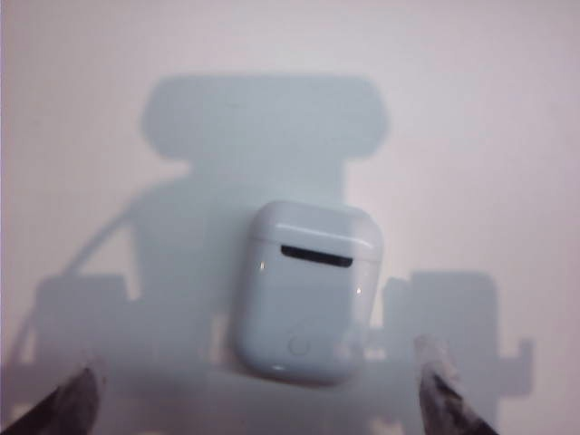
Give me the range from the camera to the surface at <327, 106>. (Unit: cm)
Close to 14.6 cm.
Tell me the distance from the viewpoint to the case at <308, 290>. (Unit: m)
Looks like 0.123 m.
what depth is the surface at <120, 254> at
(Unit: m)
About 0.143 m.
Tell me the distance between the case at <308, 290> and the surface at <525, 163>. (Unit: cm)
I get 9.1 cm.
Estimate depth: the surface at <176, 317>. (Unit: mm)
Maybe 143 mm.
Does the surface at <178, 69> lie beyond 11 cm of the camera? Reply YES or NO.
YES
